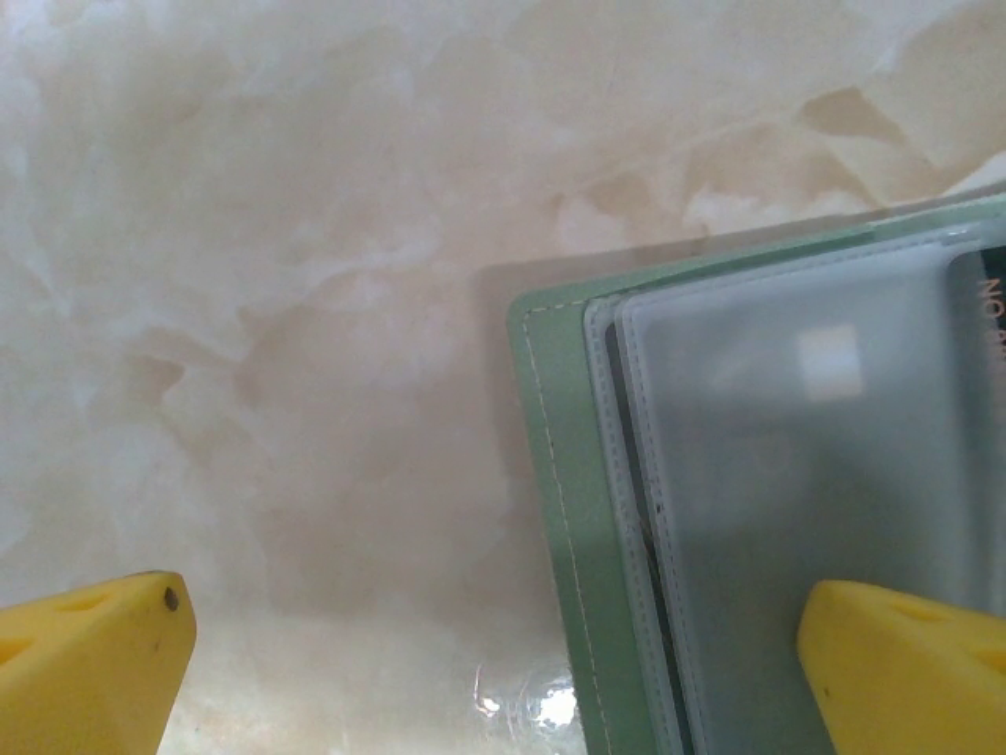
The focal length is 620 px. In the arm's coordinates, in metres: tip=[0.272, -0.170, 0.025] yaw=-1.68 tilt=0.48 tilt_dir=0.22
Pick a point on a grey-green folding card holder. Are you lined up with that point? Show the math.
Grey-green folding card holder: at (574, 334)
Going straight down, the gripper lands at: (513, 575)
Error right in the image ≈ 0.011 m
Error up in the image ≈ 0.041 m
Image right, in the arm's axes = (cos(yaw), sin(yaw)) = (cos(-1.68), sin(-1.68)) = (-0.109, -0.994)
Image up, in the arm's axes = (-sin(yaw), cos(yaw)) = (0.994, -0.109)
Move = error right × image right + error up × image up = 0.011 × (-0.109, -0.994) + 0.041 × (0.994, -0.109) = (0.040, -0.015) m
New position = tip + move = (0.272, -0.170) + (0.040, -0.015) = (0.312, -0.185) m
Distance to move = √(0.040² + (-0.015)²) = 0.043 m
Lined up (within 0.02 m)? 0.043 ≥ 0.02, so no
